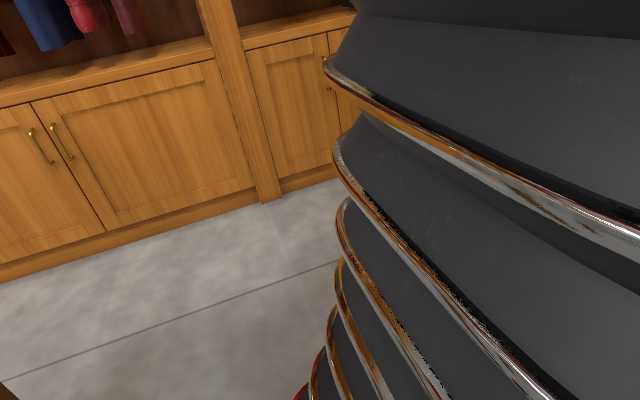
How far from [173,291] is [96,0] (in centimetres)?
101.9

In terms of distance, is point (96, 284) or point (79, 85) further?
point (96, 284)

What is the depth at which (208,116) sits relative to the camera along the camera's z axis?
1.353 meters

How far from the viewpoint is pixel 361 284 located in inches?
10.41

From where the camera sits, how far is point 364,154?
0.249m

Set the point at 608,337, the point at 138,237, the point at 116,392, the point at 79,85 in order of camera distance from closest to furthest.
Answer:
the point at 608,337, the point at 116,392, the point at 79,85, the point at 138,237

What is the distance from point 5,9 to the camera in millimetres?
1407

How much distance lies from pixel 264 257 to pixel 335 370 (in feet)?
3.101

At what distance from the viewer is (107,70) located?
1192mm

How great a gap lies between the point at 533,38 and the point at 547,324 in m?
0.093

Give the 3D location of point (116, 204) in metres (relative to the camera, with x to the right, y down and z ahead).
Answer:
(-0.779, 0.017, 1.396)

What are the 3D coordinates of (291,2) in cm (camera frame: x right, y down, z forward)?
(-13.4, -92.6, 171.0)

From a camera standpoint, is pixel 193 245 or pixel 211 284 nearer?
pixel 211 284

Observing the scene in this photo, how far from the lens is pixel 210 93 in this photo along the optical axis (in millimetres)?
1312

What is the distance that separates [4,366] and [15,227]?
49.9 cm

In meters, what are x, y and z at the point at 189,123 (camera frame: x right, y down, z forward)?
(-0.481, -0.282, 1.344)

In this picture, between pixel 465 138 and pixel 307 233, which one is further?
pixel 307 233

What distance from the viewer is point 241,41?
1264mm

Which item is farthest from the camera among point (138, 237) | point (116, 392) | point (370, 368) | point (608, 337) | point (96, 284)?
point (138, 237)

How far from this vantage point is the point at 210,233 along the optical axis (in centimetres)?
146.2

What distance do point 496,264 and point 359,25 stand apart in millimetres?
160

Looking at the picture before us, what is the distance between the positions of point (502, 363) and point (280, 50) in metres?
1.349

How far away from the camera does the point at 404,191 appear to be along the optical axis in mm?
202
